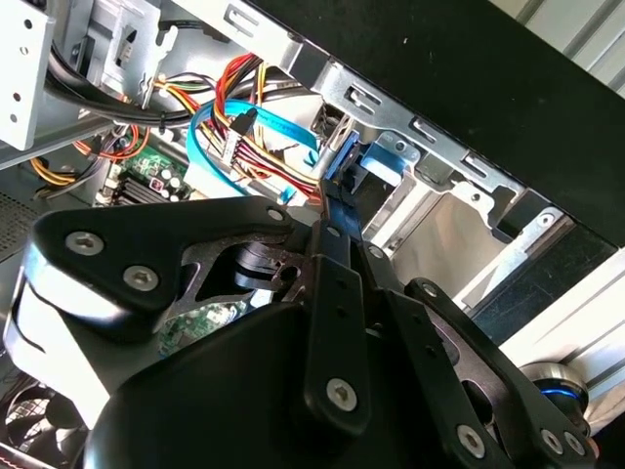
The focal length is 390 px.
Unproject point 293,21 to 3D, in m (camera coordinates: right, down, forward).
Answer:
(-0.005, -0.064, 0.116)

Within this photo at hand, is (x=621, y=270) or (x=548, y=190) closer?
(x=548, y=190)

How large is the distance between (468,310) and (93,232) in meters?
0.140

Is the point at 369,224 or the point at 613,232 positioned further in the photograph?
the point at 369,224

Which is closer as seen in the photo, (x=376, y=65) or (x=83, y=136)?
(x=376, y=65)

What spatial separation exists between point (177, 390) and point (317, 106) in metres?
0.248

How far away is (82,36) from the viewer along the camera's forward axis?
0.281 metres

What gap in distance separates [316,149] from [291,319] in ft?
0.464

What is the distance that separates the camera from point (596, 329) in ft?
1.140

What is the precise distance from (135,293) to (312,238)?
0.059 m

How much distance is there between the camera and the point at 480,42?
0.364 ft

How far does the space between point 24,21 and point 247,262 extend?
4.90 inches

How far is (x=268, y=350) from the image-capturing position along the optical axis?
0.076 meters

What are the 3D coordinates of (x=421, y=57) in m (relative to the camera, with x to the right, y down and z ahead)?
(0.033, -0.053, 0.115)

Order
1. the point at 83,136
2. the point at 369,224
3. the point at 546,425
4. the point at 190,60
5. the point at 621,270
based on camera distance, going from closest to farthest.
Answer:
1. the point at 546,425
2. the point at 369,224
3. the point at 83,136
4. the point at 190,60
5. the point at 621,270

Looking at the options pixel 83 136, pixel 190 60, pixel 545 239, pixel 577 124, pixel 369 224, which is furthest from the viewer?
pixel 190 60

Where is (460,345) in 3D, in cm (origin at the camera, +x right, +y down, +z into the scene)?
(4.1, 3.1, 10.5)

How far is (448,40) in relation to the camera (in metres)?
0.112

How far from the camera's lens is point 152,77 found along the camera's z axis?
24.4 cm

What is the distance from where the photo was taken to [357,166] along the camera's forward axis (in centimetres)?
15.5

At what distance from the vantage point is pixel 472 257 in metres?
0.193

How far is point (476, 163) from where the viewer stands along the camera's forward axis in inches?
5.21
